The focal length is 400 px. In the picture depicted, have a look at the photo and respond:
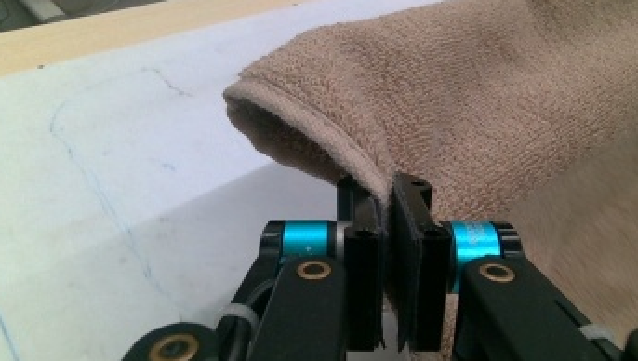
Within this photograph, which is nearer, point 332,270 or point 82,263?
point 332,270

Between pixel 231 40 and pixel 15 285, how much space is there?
21.0 centimetres

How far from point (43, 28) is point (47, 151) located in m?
0.13

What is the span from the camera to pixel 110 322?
0.541ft

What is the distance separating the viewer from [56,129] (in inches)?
8.93

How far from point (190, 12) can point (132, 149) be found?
0.16 metres

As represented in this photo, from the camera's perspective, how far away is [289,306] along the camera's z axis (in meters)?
0.06

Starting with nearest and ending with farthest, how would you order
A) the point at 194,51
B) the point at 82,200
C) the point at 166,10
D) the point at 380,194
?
the point at 380,194
the point at 82,200
the point at 194,51
the point at 166,10

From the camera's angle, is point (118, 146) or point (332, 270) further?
point (118, 146)

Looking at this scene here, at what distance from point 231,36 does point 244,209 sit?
0.532 feet

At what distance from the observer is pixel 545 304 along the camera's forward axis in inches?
2.39

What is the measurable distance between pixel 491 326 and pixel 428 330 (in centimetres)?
2.4

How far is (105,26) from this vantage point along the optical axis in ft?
0.99

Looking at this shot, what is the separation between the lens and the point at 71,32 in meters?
0.29

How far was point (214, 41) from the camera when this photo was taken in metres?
0.30

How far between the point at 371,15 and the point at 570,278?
27.4cm

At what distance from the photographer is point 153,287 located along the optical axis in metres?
0.18

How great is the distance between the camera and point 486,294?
64mm

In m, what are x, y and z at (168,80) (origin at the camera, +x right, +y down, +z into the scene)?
(-0.097, -0.064, 0.266)

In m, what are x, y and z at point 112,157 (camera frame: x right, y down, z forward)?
(-0.110, -0.012, 0.220)

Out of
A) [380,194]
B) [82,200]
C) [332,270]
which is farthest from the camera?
[82,200]

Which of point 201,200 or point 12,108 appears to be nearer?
point 201,200

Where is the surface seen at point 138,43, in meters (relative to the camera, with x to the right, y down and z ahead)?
(-0.126, -0.096, 0.288)
